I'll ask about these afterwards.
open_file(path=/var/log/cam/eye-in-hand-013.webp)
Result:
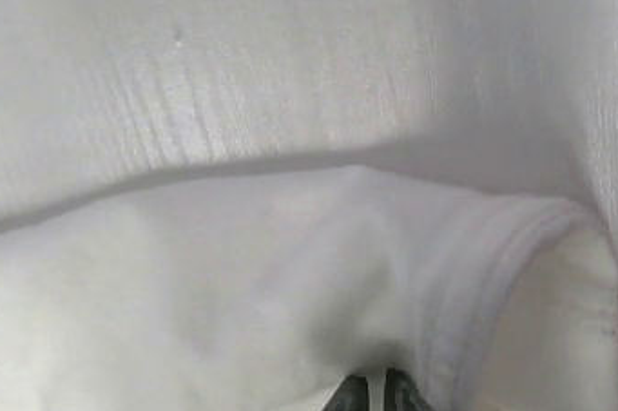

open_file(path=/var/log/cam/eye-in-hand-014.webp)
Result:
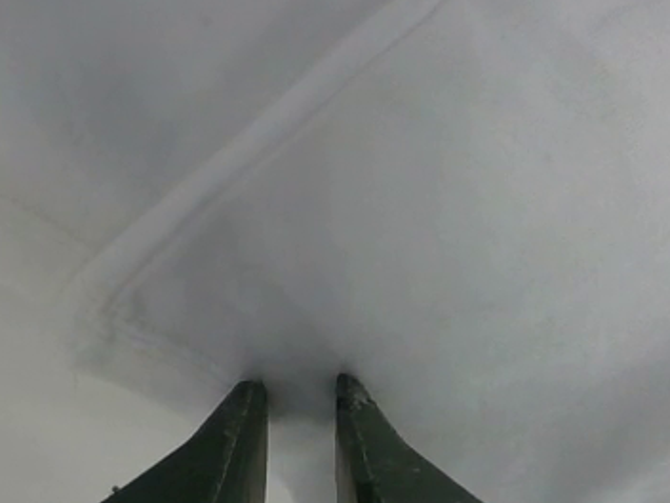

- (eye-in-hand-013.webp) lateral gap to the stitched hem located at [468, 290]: right by 1.7cm
